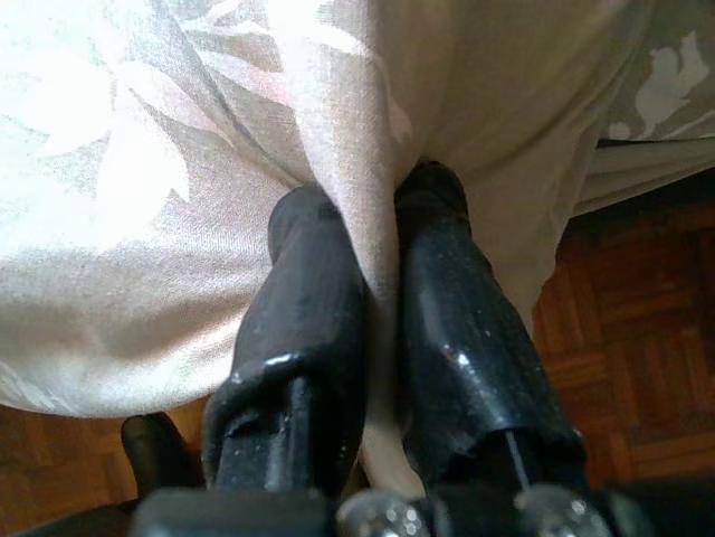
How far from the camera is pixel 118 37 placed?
0.098 metres

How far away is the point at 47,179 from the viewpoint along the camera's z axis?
4.25 inches

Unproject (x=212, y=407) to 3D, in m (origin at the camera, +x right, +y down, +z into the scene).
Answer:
(-0.022, 0.022, 0.067)

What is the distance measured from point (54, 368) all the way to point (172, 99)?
0.310ft

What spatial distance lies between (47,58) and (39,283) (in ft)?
0.182

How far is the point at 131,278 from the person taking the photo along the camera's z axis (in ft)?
0.348

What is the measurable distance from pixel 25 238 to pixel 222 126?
0.060 m

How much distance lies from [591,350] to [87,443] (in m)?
0.835

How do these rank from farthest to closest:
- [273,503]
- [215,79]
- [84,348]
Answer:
[84,348], [215,79], [273,503]

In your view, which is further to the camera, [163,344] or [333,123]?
[163,344]

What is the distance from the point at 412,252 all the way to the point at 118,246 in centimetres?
7.7

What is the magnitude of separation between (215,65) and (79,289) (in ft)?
0.215

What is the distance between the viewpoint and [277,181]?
97 millimetres

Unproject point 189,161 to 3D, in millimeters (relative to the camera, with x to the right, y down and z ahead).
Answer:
(-38, -23, 99)

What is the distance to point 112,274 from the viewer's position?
0.107m

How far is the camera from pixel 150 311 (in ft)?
0.359

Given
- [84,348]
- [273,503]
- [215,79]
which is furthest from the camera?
[84,348]

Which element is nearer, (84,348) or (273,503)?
(273,503)

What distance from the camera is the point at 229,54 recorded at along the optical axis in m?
0.086

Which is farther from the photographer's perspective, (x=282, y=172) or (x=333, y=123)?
(x=282, y=172)

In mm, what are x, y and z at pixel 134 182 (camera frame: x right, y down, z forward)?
(-53, -19, 103)

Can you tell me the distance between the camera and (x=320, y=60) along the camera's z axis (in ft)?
0.198

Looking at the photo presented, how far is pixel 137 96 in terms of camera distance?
101 millimetres
